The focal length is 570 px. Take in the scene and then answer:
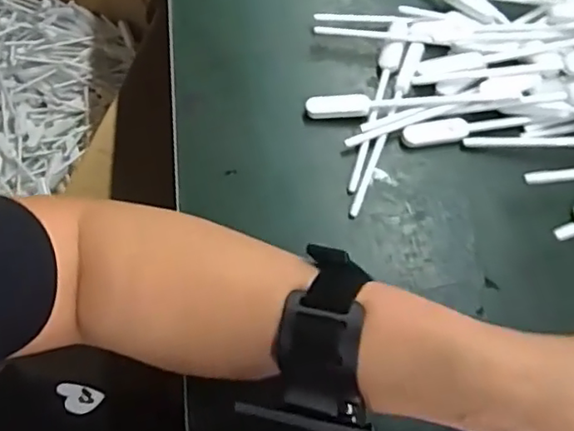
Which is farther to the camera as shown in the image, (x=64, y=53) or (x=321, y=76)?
(x=64, y=53)

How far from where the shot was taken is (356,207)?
397 mm

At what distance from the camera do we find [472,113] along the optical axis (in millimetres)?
413

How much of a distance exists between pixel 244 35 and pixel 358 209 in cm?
16.0

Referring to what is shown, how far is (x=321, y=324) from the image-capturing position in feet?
0.876

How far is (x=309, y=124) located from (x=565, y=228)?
17.3 centimetres

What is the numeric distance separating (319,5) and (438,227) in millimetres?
199

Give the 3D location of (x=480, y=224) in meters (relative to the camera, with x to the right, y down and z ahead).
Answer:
(0.133, 0.002, 0.425)

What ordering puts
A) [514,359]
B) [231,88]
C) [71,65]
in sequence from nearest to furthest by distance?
[514,359], [231,88], [71,65]

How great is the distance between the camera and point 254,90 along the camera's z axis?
16.74 inches

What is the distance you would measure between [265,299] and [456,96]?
0.224 m

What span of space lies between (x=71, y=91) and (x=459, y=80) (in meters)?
0.550

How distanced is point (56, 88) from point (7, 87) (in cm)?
6.7

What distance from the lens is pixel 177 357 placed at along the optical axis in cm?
30.0

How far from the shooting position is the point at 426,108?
1.353 feet

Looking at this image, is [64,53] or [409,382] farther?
[64,53]

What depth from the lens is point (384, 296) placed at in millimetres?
271

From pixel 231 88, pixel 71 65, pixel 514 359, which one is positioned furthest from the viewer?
pixel 71 65

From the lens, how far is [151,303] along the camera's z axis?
0.286 meters

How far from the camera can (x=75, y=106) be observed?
2.459 feet

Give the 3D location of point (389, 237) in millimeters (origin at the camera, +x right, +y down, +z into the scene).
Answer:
(66, 11, 395)

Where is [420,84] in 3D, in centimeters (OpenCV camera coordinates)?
(9.6, -9.7, 41.9)

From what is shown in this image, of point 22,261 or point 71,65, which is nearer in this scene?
point 22,261
